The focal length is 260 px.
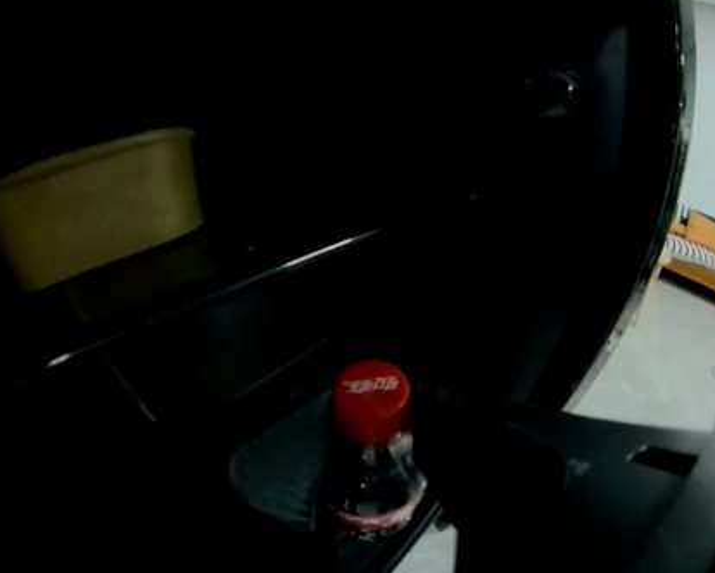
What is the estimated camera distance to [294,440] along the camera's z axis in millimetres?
76

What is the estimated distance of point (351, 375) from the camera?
4.21 inches

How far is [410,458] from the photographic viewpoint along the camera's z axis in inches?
3.75

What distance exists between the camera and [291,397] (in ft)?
0.315

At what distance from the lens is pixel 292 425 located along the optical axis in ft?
0.265

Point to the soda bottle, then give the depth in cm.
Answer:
[375,466], 9.5 cm

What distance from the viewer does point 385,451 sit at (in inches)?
3.84

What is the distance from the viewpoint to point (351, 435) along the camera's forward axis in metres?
0.098

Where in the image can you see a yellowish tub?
(94,202)

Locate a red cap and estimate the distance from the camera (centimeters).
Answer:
[370, 404], 10.0 centimeters

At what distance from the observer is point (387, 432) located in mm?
97
